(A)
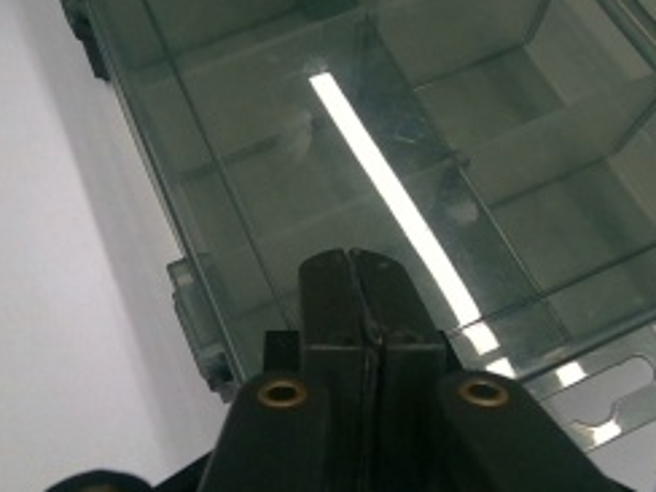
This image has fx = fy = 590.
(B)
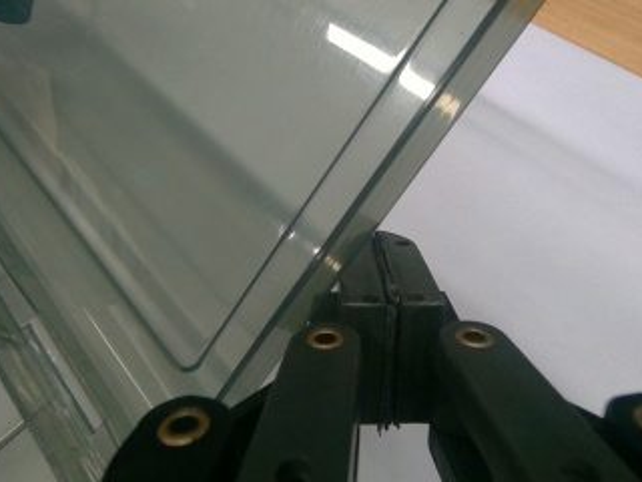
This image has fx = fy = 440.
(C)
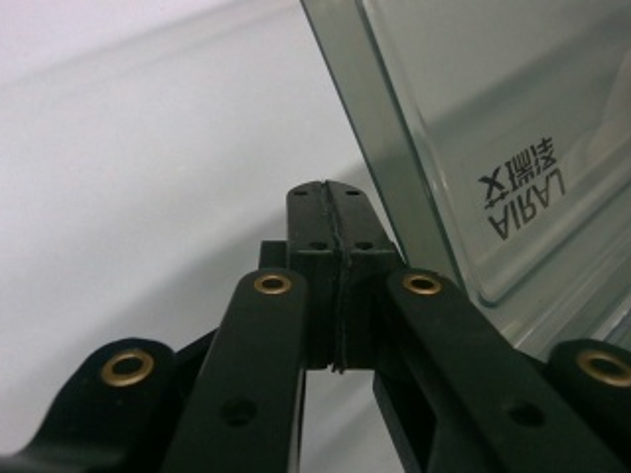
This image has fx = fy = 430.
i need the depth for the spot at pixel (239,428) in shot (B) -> The camera is 0.061 metres from the spot at pixel (239,428) in shot (B).
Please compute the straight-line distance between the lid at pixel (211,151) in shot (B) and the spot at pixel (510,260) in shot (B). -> Somewhere around 0.121 metres.
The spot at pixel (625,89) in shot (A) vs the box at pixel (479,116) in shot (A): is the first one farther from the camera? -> no
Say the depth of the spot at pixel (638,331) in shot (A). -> I'd say 0.128 metres.
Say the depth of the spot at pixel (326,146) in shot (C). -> The camera is 0.154 metres from the spot at pixel (326,146) in shot (C).
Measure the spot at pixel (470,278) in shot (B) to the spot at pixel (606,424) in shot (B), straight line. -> It comes to 0.088 metres.
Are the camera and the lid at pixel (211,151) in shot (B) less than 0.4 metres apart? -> yes
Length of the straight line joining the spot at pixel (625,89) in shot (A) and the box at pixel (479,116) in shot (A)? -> 0.048 metres
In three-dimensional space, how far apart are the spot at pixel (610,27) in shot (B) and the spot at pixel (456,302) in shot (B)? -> Close to 0.193 metres.
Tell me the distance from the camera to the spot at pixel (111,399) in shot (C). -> It's 0.052 metres away.
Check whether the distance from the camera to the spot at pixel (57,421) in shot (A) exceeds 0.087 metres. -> yes
